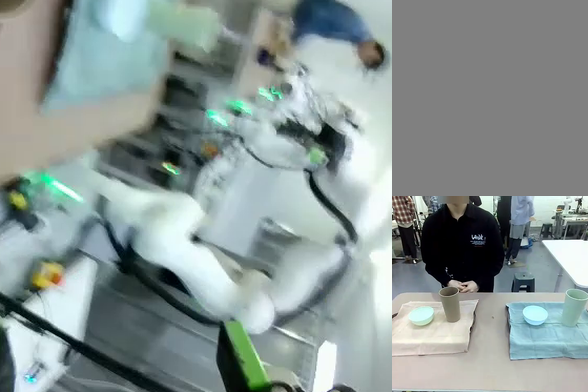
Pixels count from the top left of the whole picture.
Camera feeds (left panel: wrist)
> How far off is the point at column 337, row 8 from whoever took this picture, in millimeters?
approximately 1943 mm
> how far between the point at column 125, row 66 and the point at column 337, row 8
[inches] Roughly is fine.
approximately 67 in
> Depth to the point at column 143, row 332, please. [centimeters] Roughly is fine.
approximately 360 cm
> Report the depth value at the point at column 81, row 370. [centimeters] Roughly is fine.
approximately 288 cm
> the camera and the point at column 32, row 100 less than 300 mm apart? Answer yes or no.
no
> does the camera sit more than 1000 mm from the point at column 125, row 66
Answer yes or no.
no
